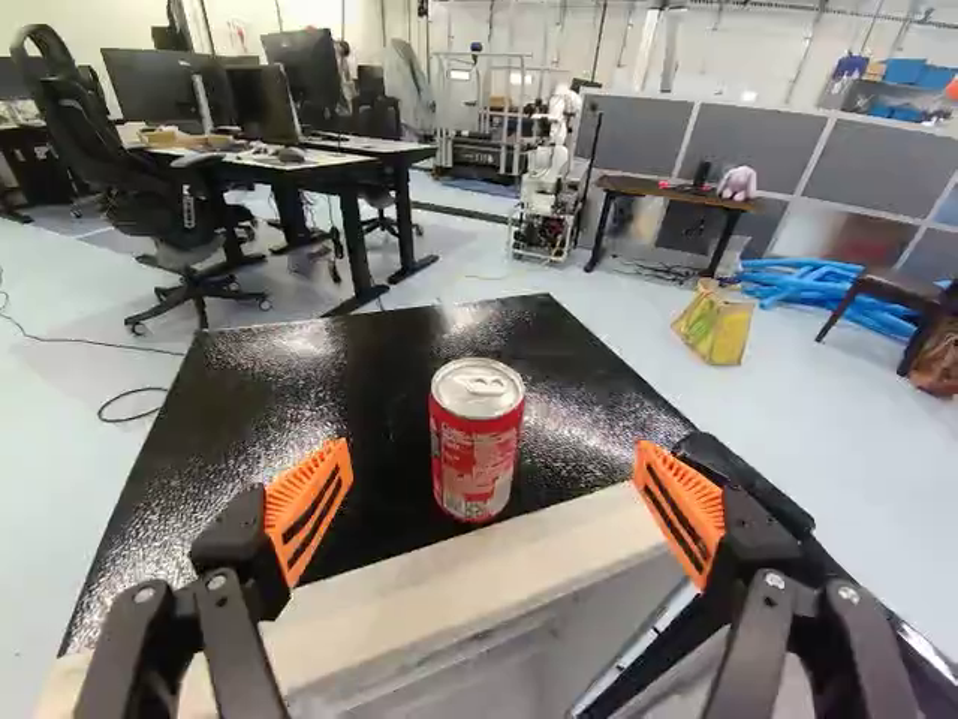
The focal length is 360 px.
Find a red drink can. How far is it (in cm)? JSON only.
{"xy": [478, 444], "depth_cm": 19.7}
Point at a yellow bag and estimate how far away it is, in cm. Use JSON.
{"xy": [716, 321], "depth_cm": 187.8}
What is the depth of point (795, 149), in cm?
252.5
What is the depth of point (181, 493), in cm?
26.2
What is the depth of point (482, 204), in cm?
447.8
